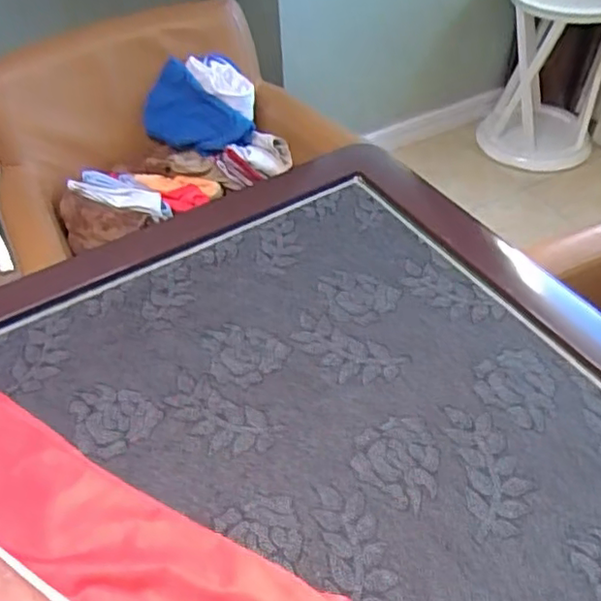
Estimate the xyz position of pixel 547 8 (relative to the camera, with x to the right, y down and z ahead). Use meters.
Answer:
(0.749, -0.888, 1.943)

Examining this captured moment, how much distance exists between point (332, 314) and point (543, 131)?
6.145 feet

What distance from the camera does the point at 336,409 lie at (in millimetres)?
714

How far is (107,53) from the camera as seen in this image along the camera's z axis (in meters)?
1.16

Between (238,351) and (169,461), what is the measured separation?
16.1 centimetres

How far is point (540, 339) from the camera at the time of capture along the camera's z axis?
781 mm

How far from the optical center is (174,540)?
1.936ft

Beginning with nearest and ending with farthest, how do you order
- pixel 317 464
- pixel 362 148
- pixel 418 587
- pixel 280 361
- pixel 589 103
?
pixel 418 587 < pixel 317 464 < pixel 280 361 < pixel 362 148 < pixel 589 103

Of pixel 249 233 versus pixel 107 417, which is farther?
pixel 249 233

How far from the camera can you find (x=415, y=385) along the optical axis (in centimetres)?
73.4

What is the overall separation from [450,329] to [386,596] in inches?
13.21

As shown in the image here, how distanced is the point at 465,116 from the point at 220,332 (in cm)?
173.9

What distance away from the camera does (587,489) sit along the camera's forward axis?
25.09 inches

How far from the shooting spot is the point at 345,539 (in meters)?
0.61

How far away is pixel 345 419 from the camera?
0.70 m

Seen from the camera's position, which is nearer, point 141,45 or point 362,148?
point 362,148

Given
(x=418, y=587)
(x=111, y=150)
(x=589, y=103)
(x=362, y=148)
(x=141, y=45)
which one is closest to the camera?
(x=418, y=587)

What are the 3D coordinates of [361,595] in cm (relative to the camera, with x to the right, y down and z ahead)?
(5.5, 26.8, 58.0)

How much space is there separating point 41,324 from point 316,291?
352mm

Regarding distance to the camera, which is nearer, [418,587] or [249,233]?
[418,587]

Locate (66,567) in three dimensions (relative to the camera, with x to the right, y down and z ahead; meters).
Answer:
(-0.213, 0.243, 0.581)

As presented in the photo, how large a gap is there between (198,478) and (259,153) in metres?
0.84

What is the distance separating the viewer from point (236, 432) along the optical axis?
2.296 feet
